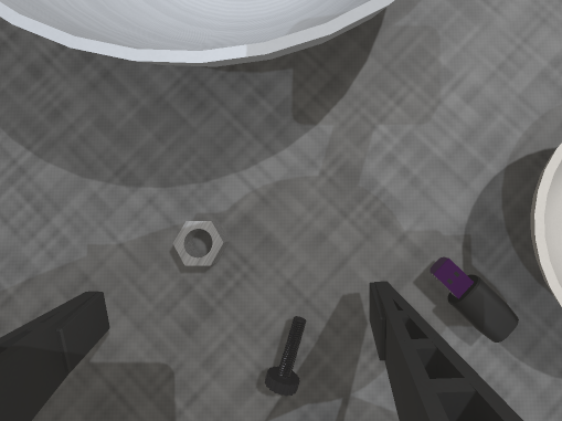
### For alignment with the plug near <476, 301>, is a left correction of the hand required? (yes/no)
no

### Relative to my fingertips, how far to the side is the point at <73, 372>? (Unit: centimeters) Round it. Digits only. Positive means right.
-6

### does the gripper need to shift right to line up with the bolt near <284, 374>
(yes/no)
yes

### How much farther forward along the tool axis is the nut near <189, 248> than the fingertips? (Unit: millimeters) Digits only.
15

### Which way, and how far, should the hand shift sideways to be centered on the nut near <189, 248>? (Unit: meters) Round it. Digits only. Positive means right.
-0.02

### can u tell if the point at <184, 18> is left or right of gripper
left

